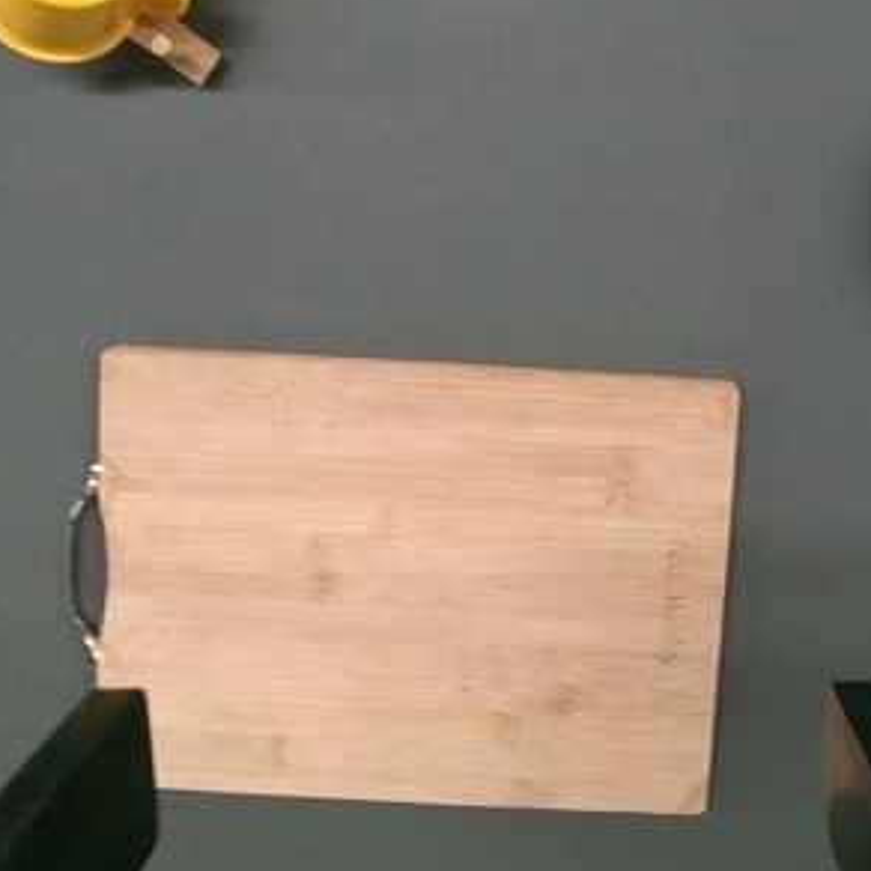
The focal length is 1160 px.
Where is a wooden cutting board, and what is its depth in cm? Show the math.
Position in the image: (401, 580)
Edge pixels: (109, 565), (722, 599)
Apparent span = sqrt((722 - 109)**2 + (599 - 565)**2) = 614 px
Actual span ~ 32.7 cm
Depth = focal length * actual span / apparent span = 1160 * 32.7 / 614 = 61.8 cm
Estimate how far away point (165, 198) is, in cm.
60.1
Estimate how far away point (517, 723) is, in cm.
62.5
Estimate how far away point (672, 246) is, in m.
0.609
